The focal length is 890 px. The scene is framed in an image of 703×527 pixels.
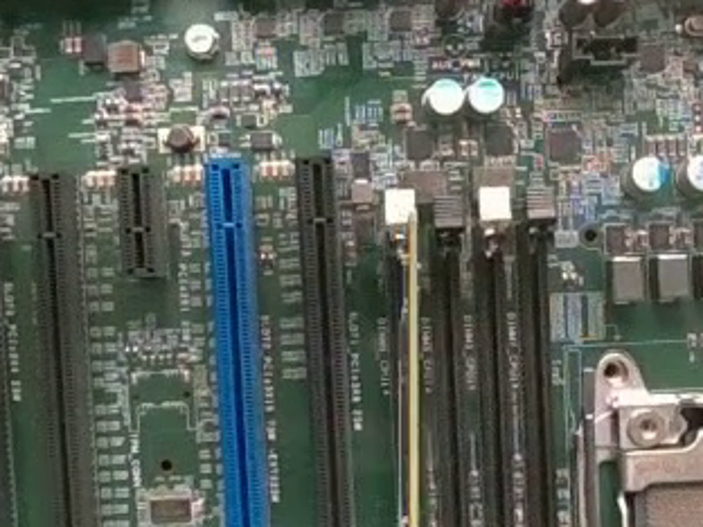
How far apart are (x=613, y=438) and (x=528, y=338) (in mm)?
31

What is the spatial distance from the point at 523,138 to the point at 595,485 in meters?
0.083

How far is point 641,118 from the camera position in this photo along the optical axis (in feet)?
0.687

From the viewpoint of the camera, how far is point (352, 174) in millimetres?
210

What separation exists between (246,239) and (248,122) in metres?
0.029

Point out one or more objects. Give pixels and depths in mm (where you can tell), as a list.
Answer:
- ram [413, 451]
- motherboard [161, 113]: 212 mm

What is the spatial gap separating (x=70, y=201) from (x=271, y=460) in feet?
0.250

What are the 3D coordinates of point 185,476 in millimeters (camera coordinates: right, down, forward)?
(-39, 51, 209)

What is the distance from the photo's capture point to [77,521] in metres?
0.199

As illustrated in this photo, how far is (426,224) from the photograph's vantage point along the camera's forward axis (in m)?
0.204

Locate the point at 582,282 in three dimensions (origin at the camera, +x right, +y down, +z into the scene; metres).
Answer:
(0.054, 0.005, 0.208)

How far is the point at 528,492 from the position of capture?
0.672ft

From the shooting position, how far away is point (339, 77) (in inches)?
8.32

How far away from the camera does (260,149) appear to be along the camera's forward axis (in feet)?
0.690

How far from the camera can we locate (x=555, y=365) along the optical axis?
20.8cm
